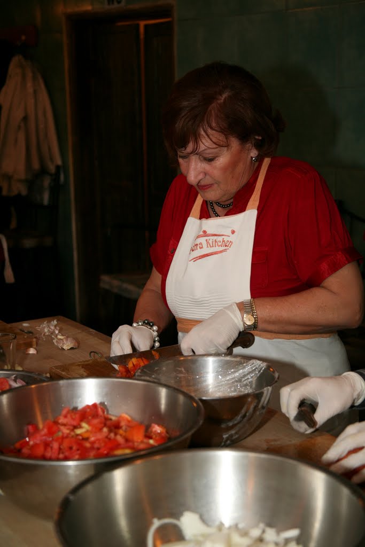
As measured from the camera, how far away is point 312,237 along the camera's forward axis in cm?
198

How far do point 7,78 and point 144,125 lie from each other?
1328mm

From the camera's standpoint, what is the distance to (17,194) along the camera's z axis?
5945 millimetres

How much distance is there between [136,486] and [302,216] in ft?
3.76

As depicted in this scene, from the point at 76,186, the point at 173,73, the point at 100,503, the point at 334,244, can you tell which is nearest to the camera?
the point at 100,503

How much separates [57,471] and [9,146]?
4905mm

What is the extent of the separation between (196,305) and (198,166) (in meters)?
0.45

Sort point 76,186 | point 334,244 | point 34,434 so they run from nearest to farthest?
point 34,434 → point 334,244 → point 76,186

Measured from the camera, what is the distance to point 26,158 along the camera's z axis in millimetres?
5570

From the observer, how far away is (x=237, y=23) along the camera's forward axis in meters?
4.08

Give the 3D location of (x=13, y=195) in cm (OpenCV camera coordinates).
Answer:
(-144, -67, 571)

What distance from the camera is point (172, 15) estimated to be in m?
4.49

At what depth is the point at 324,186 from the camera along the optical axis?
204 centimetres

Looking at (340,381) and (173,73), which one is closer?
(340,381)

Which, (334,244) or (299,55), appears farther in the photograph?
(299,55)

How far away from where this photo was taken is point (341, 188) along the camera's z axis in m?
3.65

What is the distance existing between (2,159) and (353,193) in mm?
3255

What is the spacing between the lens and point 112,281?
437 cm

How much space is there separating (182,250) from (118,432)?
100 cm

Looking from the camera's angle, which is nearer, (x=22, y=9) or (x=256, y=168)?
(x=256, y=168)

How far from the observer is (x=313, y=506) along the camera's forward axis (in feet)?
3.38

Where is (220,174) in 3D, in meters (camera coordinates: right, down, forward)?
(0.11, -0.30, 2.02)

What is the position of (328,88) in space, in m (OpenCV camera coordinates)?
(0.79, -1.00, 3.63)
